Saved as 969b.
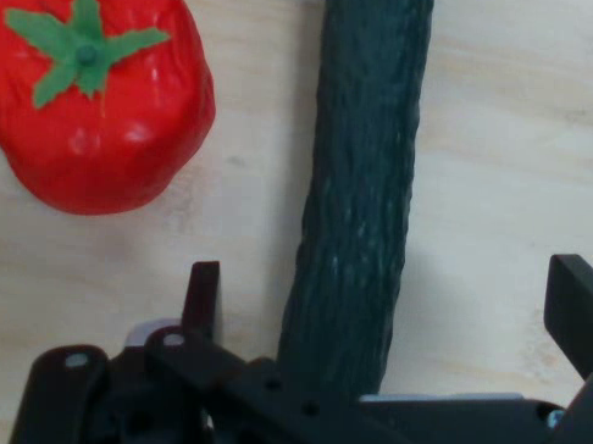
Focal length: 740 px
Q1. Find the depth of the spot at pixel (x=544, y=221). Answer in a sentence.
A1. The camera sees the spot at pixel (x=544, y=221) at a depth of 11.1 inches.

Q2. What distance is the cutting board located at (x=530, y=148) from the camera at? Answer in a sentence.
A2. The camera is separated from the cutting board located at (x=530, y=148) by 11.2 inches.

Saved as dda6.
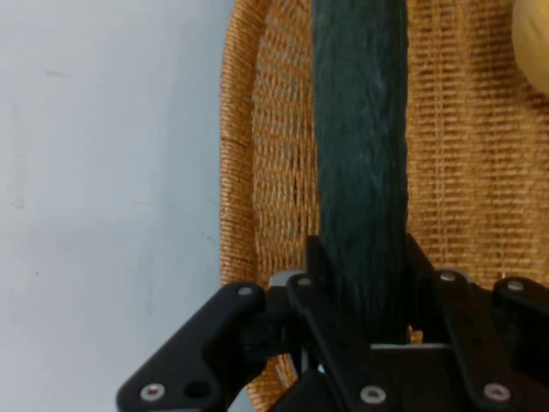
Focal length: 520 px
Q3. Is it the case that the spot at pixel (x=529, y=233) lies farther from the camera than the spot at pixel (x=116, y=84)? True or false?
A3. False.

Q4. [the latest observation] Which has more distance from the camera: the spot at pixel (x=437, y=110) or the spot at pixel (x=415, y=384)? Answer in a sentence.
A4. Of the spot at pixel (x=415, y=384) and the spot at pixel (x=437, y=110), the more remote from the camera is the spot at pixel (x=437, y=110).

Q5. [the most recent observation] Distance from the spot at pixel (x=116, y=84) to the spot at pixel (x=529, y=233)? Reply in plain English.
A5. Straight-line distance, the spot at pixel (x=529, y=233) to the spot at pixel (x=116, y=84): 10.8 inches.

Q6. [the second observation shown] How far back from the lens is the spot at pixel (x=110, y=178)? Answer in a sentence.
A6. By my estimate, the spot at pixel (x=110, y=178) is 14.0 inches from the camera.

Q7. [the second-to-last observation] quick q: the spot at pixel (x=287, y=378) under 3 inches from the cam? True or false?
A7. False.

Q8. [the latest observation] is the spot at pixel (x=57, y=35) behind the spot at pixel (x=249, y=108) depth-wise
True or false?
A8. True.

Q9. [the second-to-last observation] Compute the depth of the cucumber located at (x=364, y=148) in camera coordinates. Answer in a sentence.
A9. Along the camera's viewing axis, the cucumber located at (x=364, y=148) is 9.4 inches out.

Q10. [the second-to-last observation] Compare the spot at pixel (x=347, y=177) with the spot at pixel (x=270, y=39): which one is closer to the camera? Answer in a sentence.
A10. Of the spot at pixel (x=270, y=39) and the spot at pixel (x=347, y=177), the one nearer the lens is the spot at pixel (x=347, y=177).

